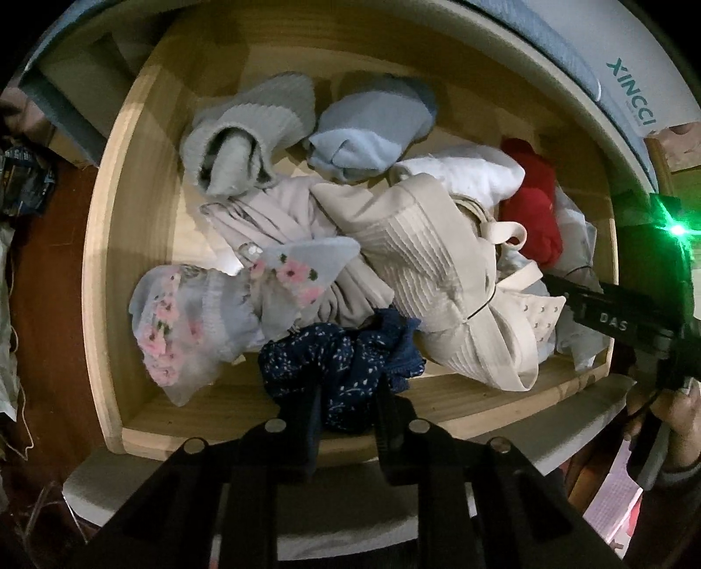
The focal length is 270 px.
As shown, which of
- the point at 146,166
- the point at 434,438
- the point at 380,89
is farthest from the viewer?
the point at 380,89

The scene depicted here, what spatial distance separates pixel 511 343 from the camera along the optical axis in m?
0.14

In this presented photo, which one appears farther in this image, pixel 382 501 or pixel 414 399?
pixel 414 399

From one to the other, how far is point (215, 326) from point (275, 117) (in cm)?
10.2

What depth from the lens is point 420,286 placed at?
0.13m

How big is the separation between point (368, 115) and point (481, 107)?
0.567ft

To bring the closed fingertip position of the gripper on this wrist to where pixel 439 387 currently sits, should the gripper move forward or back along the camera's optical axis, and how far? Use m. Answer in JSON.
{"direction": "forward", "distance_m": 0.041}

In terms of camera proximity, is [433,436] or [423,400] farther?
[423,400]

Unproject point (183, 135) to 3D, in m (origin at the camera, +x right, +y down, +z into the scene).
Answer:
(-0.101, -0.102, 0.119)

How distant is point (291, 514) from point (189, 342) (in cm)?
8.4

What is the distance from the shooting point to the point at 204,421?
10.9 centimetres

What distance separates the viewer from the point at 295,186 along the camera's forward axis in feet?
0.42

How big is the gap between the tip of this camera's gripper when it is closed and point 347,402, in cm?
2.9

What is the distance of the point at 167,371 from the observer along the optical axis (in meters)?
0.10

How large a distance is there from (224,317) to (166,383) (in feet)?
0.14

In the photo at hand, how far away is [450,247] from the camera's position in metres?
0.11

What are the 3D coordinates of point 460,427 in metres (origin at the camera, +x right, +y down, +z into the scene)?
(0.060, 0.067, 0.123)

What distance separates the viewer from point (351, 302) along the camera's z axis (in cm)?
13.6

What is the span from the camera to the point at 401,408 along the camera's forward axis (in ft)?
0.30

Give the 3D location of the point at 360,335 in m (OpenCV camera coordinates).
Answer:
(0.006, 0.016, 0.130)

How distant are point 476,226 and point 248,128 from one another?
0.13 meters

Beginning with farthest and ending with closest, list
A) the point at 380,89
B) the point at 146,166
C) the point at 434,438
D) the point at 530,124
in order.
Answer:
the point at 530,124
the point at 380,89
the point at 146,166
the point at 434,438

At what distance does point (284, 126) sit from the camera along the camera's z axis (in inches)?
4.24

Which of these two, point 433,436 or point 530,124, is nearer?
point 433,436

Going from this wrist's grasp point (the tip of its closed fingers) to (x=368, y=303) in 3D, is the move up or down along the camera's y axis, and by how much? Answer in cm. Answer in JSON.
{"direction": "up", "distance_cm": 3.3}

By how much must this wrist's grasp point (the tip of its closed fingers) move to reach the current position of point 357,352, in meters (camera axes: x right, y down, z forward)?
(0.004, -0.012, -0.016)

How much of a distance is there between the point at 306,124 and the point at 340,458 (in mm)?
171
